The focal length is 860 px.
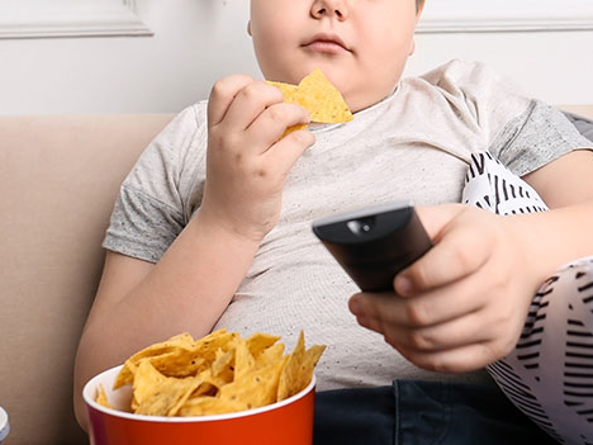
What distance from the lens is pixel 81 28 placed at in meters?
1.46

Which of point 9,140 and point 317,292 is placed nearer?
point 317,292

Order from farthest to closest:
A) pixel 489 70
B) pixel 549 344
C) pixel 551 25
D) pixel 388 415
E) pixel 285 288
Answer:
pixel 551 25 > pixel 489 70 > pixel 285 288 > pixel 388 415 > pixel 549 344

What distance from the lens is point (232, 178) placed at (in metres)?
0.79

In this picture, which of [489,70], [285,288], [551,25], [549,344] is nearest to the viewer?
[549,344]

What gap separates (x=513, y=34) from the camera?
58.8 inches

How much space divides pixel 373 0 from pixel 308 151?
0.20 meters

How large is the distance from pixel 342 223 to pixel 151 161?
2.10 feet

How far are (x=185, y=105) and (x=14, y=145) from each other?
1.20 feet

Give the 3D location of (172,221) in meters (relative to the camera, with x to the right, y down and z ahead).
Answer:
(-0.15, 0.00, 1.02)

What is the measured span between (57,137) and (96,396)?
2.07 ft

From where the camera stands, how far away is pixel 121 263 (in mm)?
1005

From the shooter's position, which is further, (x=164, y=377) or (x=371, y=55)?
(x=371, y=55)

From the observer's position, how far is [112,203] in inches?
45.9

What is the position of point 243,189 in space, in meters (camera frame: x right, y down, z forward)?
(-0.05, -0.03, 0.79)

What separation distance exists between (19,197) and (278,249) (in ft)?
1.41

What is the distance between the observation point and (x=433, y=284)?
1.72ft

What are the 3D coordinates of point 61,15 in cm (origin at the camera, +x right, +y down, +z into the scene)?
(-40, -36, 147)

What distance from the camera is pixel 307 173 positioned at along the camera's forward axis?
3.22 ft

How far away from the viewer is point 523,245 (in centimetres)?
60

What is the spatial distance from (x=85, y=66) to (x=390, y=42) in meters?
0.68

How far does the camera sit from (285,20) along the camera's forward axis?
39.0 inches

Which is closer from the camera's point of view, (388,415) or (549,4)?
(388,415)
